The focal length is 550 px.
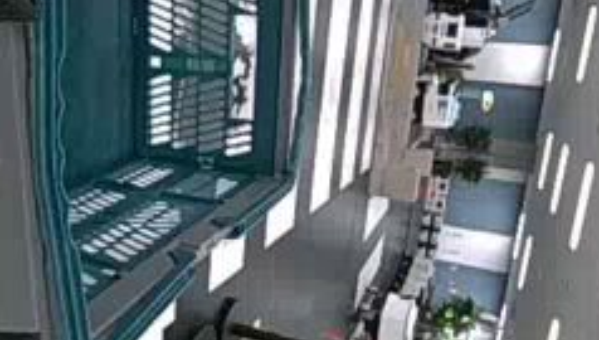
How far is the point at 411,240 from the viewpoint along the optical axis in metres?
13.25

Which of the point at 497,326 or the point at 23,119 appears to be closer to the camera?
the point at 23,119

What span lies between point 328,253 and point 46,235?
4911 mm

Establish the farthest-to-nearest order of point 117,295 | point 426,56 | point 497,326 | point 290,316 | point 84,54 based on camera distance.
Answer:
point 497,326, point 426,56, point 290,316, point 84,54, point 117,295

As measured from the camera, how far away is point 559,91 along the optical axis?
11666mm

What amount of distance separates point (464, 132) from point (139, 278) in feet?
48.07

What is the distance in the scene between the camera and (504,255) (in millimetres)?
14315

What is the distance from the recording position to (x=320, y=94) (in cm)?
393.3

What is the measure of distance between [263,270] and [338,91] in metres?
1.72

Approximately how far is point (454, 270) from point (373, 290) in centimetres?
692.1

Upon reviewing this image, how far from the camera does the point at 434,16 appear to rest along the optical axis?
857.9 cm

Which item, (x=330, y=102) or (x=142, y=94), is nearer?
(x=142, y=94)

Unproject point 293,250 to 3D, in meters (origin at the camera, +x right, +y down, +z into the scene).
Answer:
(-0.054, 0.576, 3.910)

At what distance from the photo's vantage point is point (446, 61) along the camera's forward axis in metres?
10.06

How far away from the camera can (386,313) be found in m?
8.34

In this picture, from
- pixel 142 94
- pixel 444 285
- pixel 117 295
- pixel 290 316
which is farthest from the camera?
pixel 444 285

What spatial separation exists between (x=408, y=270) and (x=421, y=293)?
911mm

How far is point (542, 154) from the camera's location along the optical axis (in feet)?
40.52

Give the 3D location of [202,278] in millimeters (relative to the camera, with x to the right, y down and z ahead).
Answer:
(-454, 505, 2508)

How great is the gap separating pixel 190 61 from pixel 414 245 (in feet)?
44.29

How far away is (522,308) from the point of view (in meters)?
11.30

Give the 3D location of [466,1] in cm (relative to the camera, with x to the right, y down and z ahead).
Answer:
(255.5, -260.8, 873.5)
